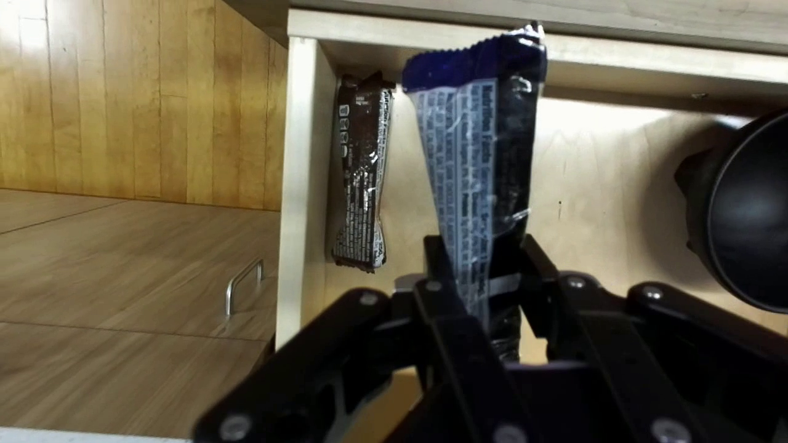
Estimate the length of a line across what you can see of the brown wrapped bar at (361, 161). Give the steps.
Real size ≈ 12.1 cm
Edges: (356, 266), (366, 78)
Size in the image = √((366 - 356)² + (266 - 78)²) = 188 px
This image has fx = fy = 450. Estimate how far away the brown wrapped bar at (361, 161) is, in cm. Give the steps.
Distance from the camera = focal length · real size / size in the image = 450 · 12.1 / 188 = 29.0 cm
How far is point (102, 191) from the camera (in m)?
1.032
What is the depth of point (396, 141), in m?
0.312
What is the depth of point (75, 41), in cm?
99.5
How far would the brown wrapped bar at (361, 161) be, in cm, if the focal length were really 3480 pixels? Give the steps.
Distance from the camera = focal length · real size / size in the image = 3480 · 12.1 / 188 = 224.0 cm
